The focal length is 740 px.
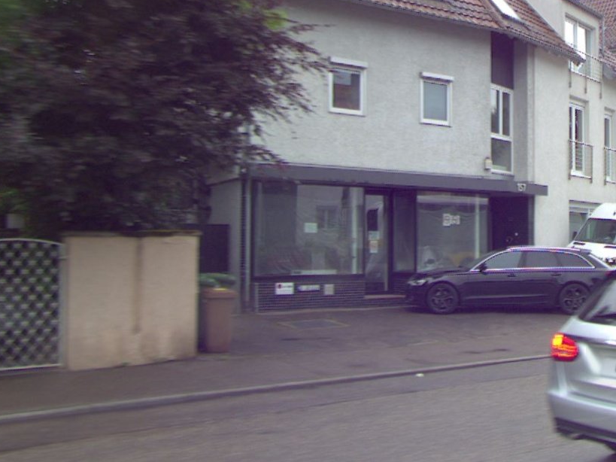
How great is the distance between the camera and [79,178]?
9926mm

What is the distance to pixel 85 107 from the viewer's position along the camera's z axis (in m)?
8.92

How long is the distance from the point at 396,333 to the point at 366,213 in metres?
9.23

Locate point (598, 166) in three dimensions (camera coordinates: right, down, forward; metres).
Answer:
(9.61, -2.06, 23.40)

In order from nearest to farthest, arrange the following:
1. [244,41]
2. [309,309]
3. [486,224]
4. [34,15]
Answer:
[34,15] < [244,41] < [309,309] < [486,224]

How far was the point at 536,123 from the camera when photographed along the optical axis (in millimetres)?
20700

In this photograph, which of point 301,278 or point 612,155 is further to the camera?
point 612,155

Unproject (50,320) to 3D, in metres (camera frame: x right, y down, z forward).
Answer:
(-3.57, 1.21, 11.37)

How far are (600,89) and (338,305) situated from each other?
1306 cm

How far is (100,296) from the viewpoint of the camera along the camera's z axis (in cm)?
1045

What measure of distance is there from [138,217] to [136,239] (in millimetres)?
981

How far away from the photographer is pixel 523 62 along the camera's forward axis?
67.1 ft

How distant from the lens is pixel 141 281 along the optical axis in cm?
1066

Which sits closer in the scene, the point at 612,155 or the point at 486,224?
the point at 486,224

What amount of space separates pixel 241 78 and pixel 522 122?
11.5 meters

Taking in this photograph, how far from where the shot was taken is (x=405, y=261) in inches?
734

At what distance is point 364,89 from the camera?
17.8 m

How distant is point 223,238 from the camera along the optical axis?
1708cm

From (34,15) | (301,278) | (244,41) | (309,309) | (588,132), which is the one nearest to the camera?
(34,15)

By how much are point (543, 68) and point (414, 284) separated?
8651 millimetres

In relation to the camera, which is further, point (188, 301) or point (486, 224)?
point (486, 224)

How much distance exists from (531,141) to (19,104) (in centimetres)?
1518

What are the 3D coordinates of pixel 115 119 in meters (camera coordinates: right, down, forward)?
(-2.32, -1.33, 9.72)
